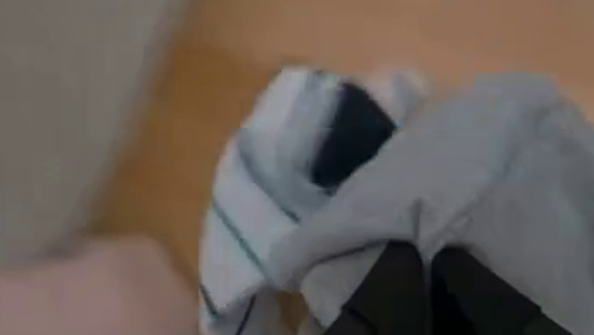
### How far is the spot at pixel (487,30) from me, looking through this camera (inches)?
Roughly 11.5 in.

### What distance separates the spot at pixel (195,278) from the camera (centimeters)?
Roughly 29.3 cm.

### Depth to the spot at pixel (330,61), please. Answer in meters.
Roughly 0.304 m.

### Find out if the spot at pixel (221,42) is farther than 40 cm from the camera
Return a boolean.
False

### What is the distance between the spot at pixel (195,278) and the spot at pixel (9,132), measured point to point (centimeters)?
Roughly 13.1 cm.

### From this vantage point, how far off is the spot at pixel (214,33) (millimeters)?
Roughly 319 mm.

